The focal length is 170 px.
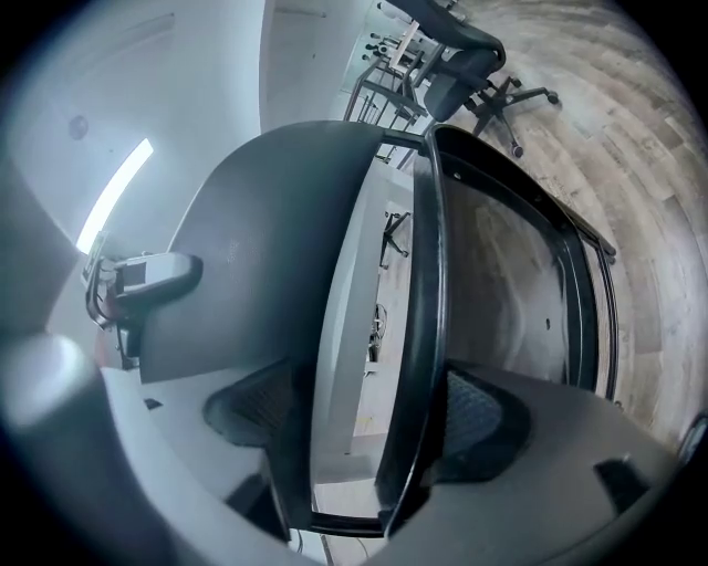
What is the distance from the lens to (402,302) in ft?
5.048

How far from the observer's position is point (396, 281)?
1723mm
